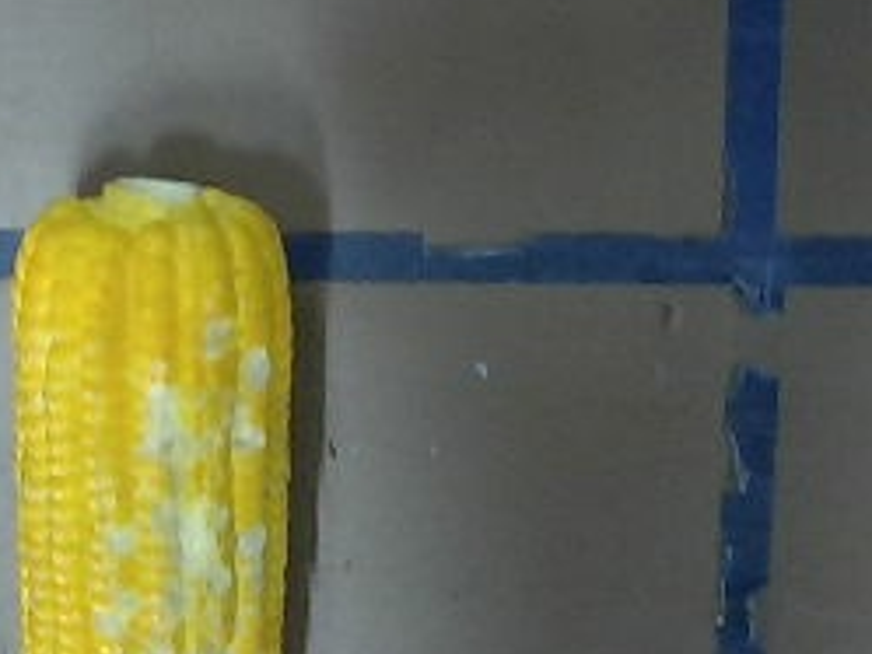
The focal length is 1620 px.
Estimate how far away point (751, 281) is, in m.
0.310
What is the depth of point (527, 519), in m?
0.324
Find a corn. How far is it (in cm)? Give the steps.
Pixel: (148, 281)
Edges: (22, 592), (281, 592)
Apparent size = 281 − 22 = 259 px
Real size ≈ 4.7 cm
Depth = focal length × real size ÷ apparent size = 1620 × 4.7 ÷ 259 = 29.4 cm
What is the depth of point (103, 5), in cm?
31.3
